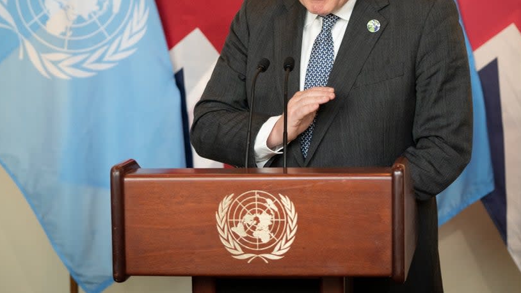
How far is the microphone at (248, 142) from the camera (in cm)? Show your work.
Edge pixels: (265, 58), (244, 167)
Physical size parallel to the image plane ≈ 20.1 cm
Apparent size = √((265 − 244)² + (167 − 58)²) = 111 px
Focal length ≈ 1660 px
Depth = focal length × physical size ÷ apparent size = 1660 × 20.1 ÷ 111 = 300.6 cm
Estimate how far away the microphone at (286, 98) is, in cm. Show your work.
Edge pixels: (288, 57), (285, 172)
Physical size parallel to the image plane ≈ 20.6 cm
Apparent size = √((288 − 285)² + (172 − 57)²) = 115 px
Depth = focal length × physical size ÷ apparent size = 1660 × 20.6 ÷ 115 = 297.4 cm
